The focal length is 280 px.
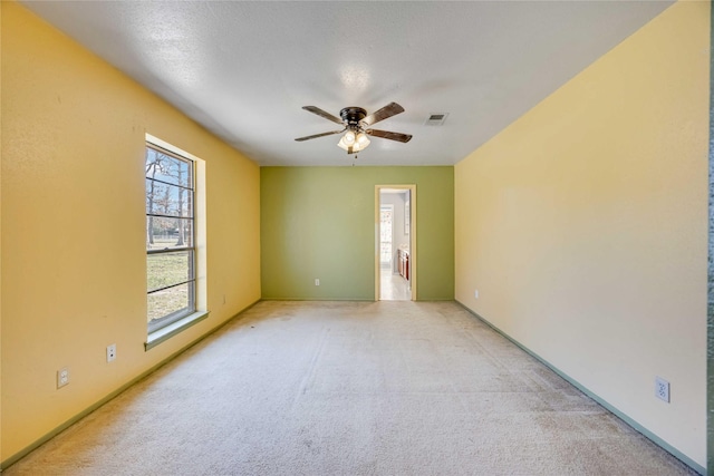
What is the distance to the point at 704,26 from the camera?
1.37m

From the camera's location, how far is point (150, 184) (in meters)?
2.58

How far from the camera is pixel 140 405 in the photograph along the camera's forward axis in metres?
1.96

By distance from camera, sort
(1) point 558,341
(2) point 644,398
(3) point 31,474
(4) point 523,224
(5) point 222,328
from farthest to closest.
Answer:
(5) point 222,328 → (4) point 523,224 → (1) point 558,341 → (2) point 644,398 → (3) point 31,474

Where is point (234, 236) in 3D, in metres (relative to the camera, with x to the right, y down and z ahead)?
(-1.81, -0.02, 4.10)

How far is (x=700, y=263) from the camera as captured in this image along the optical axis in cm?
138

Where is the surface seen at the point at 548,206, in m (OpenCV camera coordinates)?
(1.72, -0.28, 2.50)

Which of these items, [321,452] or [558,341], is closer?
[321,452]

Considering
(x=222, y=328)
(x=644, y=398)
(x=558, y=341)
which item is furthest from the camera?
(x=222, y=328)

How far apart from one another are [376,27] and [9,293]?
97.2 inches

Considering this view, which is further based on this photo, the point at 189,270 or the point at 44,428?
the point at 189,270

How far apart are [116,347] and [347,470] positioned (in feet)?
6.28

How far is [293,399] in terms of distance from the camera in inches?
80.0

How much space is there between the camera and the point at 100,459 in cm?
149

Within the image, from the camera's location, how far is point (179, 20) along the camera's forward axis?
157 cm

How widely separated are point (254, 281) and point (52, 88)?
3577mm

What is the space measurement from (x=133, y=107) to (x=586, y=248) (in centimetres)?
369

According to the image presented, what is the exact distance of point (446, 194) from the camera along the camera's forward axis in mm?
5031

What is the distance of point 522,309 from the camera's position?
114 inches

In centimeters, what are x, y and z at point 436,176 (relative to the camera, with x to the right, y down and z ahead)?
(145, -111, 503)

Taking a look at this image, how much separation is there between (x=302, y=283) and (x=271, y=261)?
0.71 metres

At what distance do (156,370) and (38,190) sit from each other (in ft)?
5.55

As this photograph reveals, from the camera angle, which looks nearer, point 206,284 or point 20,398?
point 20,398
